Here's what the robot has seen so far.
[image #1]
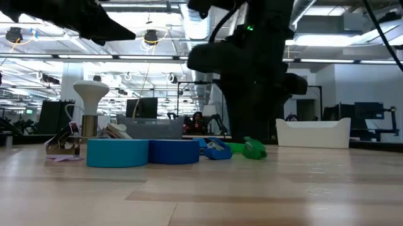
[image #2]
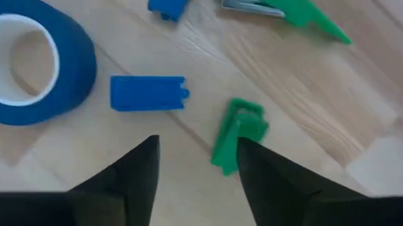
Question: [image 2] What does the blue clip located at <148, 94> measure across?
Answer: Around 1.7 centimetres across.

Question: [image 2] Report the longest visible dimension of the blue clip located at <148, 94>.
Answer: About 4.0 centimetres, I think.

